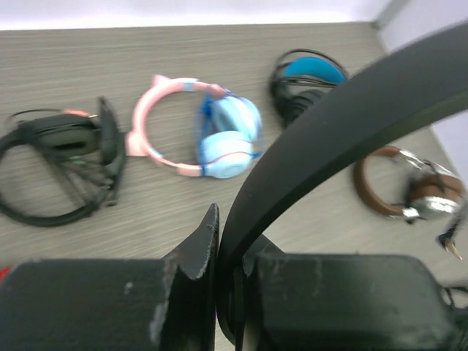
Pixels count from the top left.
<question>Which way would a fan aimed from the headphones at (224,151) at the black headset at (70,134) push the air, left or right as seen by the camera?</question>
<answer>left</answer>
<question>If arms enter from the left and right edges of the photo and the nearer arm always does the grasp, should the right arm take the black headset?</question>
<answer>no</answer>
